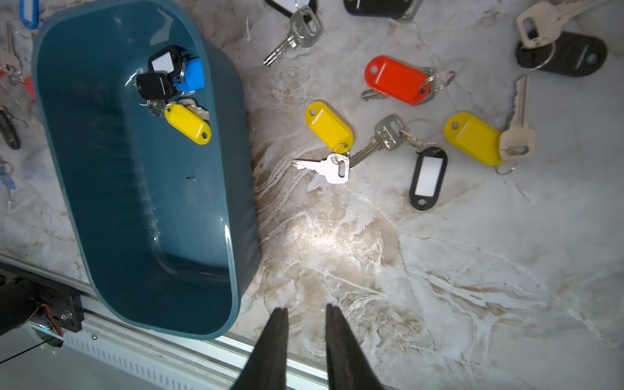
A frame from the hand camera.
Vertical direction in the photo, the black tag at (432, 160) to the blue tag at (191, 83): up.
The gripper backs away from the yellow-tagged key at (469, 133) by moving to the left.
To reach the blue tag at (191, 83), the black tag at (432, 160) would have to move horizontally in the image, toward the left.
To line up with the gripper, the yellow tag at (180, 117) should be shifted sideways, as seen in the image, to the right.
